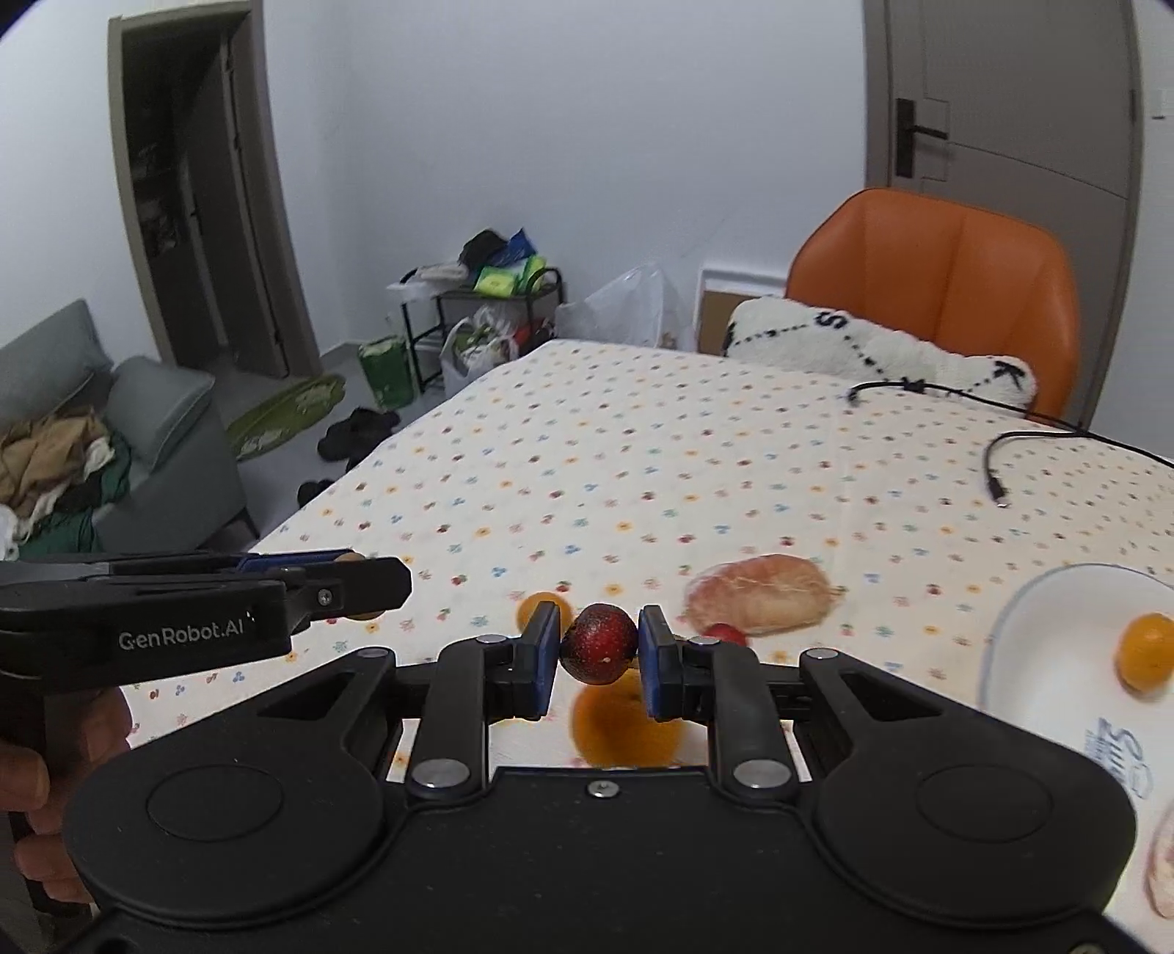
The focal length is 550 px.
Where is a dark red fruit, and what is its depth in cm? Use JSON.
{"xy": [596, 650], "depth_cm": 12.0}
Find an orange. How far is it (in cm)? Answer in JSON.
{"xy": [613, 733], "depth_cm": 18.2}
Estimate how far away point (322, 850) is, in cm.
3.9
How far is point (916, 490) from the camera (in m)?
0.325
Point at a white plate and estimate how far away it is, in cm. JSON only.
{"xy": [1049, 677], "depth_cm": 18.5}
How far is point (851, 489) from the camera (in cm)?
33.0
